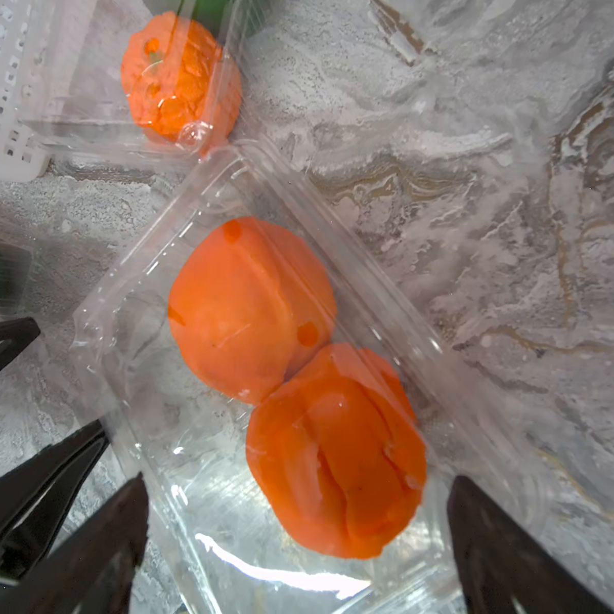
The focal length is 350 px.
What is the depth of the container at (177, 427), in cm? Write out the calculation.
Physical size ≈ 20.8 cm
Edge pixels: (154, 539), (415, 310)
Size in the image = √((415 - 154)² + (539 - 310)²) = 347 px
Distance = focal length × physical size / size in the image = 350 × 20.8 / 347 = 21.0 cm
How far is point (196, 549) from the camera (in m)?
0.209
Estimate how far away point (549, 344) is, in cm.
15.2
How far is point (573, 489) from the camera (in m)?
0.145
